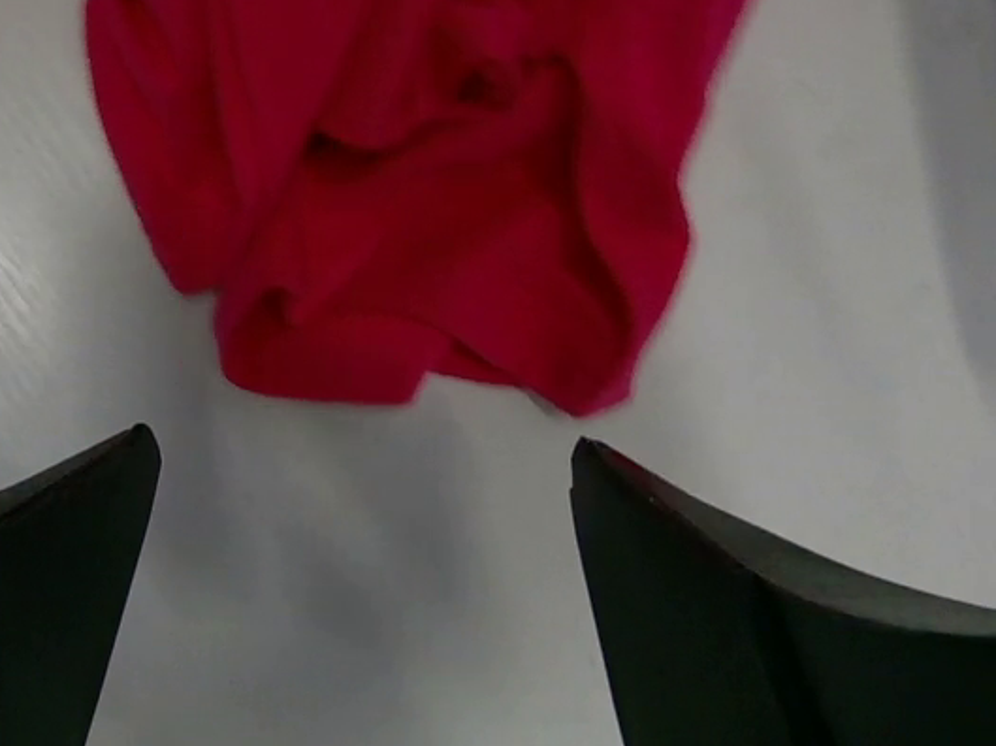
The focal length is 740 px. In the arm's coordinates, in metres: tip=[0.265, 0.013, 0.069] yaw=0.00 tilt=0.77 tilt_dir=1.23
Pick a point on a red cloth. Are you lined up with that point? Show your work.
Red cloth: pixel (400, 129)
Spot straight below the gripper: (313, 403)
Error right in the image ≈ 0.013 m
Error up in the image ≈ 0.066 m
Image right, in the arm's axes = (cos(yaw), sin(yaw)) = (cos(0.00), sin(0.00)) = (1.000, 0.000)
Image up, in the arm's axes = (-sin(yaw), cos(yaw)) = (0.000, 1.000)
Move = error right · image right + error up · image up = 0.013 · (1.000, 0.000) + 0.066 · (0.000, 1.000) = (0.013, 0.066) m
New position = tip + move = (0.265, 0.013) + (0.013, 0.066) = (0.278, 0.079) m
Length of the move = √(0.013² + 0.066²) = 0.067 m
Lined up (within 0.02 m)? 0.067 ≥ 0.02, so no
